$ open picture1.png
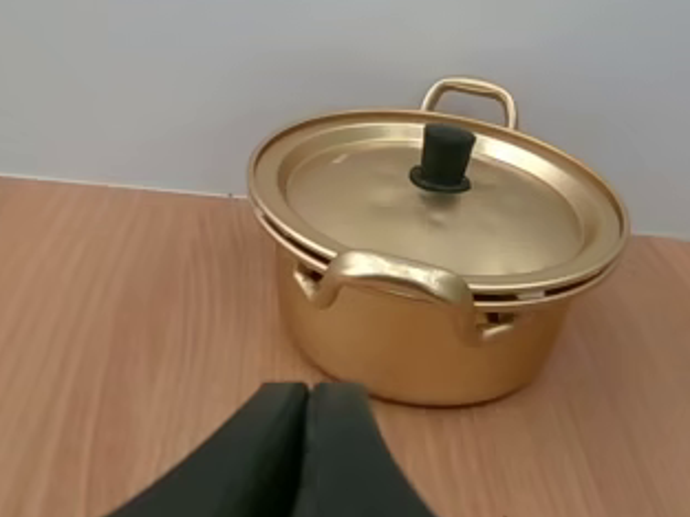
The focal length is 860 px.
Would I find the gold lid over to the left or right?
right
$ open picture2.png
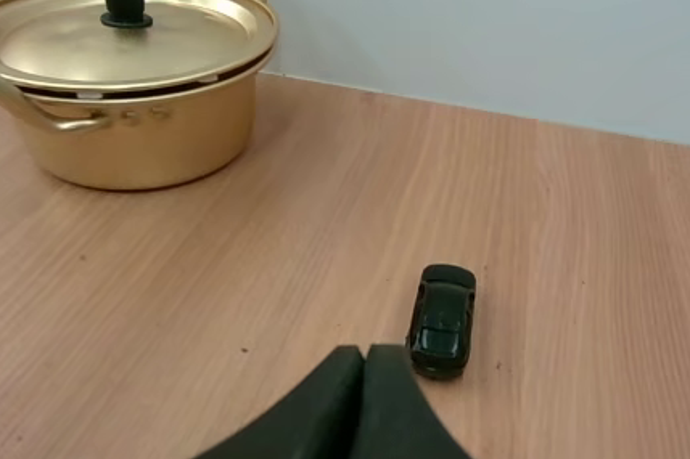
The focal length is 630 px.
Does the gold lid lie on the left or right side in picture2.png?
left
